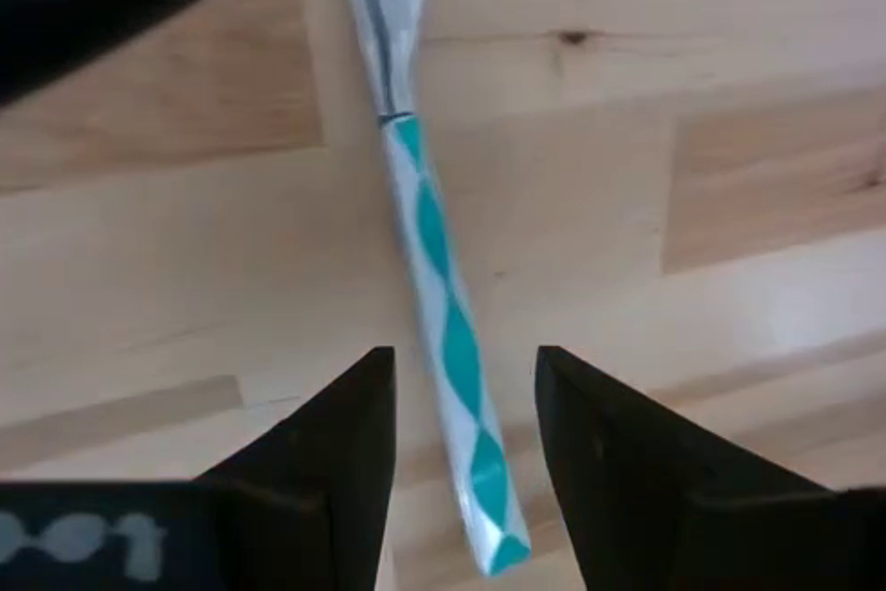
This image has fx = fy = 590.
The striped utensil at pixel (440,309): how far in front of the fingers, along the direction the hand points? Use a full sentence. Along the gripper's pointing direction, the striped utensil at pixel (440,309) lies ahead of the fingertips by 14 mm.
